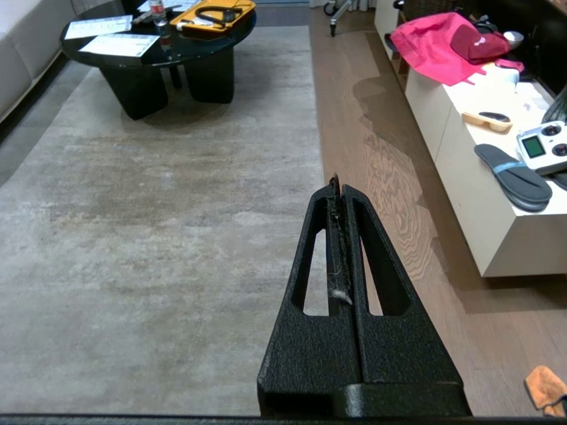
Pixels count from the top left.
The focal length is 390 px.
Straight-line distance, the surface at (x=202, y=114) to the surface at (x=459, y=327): 1.59 metres.
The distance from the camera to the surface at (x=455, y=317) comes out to 1.19 metres.
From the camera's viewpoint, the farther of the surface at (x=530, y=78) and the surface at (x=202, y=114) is the surface at (x=202, y=114).
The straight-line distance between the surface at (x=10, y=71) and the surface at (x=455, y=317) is 2.29 metres.
